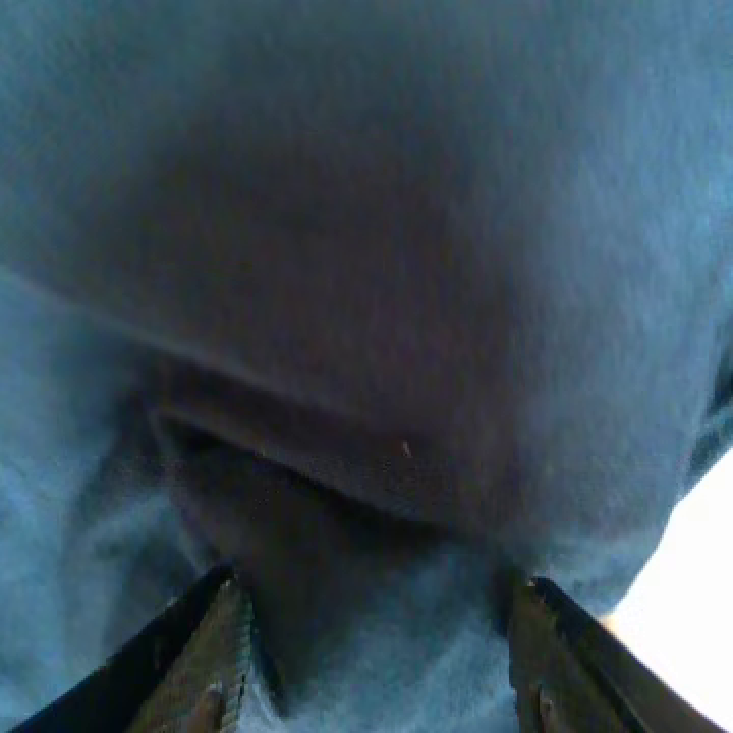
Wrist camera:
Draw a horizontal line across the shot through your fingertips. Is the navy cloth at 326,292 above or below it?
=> Above
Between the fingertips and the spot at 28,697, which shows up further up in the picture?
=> The fingertips
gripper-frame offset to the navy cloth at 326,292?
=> Left by 0.7 cm, up by 4.1 cm, forward by 1.6 cm
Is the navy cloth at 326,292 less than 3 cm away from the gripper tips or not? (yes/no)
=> No
